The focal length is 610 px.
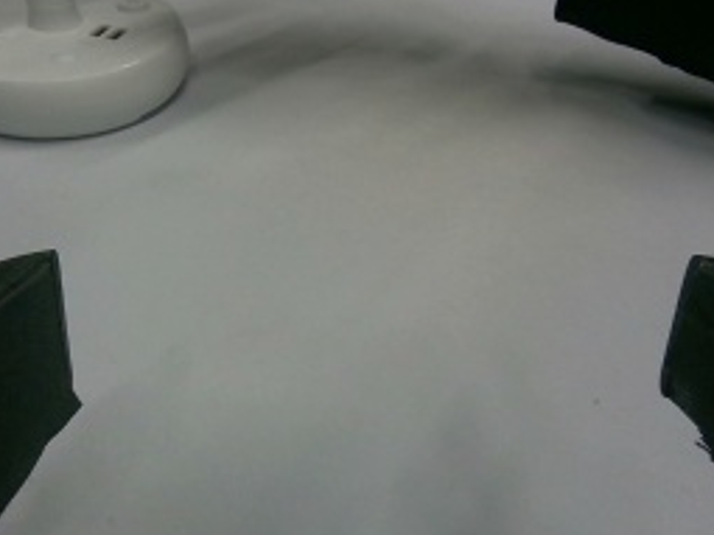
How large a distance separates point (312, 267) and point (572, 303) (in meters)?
0.092

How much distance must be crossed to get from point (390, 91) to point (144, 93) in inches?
4.98

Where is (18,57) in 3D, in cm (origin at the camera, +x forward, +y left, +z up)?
(24.1, 14.2, 8.8)

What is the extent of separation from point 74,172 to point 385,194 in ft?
0.418

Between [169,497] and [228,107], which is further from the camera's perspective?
[228,107]

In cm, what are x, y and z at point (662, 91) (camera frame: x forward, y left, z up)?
(35.6, -17.2, 10.0)

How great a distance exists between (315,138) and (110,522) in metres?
0.184

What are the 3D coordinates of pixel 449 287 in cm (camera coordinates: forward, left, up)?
(21.8, -3.2, -0.7)

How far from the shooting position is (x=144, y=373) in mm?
175

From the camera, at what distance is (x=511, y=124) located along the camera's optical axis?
308 mm

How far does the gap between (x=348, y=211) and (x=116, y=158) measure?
0.101 m

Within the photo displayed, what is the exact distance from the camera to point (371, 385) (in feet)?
0.602

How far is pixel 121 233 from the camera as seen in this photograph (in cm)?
21.6

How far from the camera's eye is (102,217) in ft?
0.724

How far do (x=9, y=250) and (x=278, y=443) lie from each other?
119 millimetres

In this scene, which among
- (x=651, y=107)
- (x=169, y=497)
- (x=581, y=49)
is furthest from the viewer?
(x=581, y=49)

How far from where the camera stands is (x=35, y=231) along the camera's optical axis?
211mm

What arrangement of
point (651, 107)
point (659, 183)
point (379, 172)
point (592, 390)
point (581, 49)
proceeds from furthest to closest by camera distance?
point (581, 49), point (651, 107), point (659, 183), point (379, 172), point (592, 390)

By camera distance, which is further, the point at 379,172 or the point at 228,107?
the point at 228,107

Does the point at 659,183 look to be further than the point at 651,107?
No

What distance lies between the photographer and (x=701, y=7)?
11.23 inches

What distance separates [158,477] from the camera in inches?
6.05

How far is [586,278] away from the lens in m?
0.231
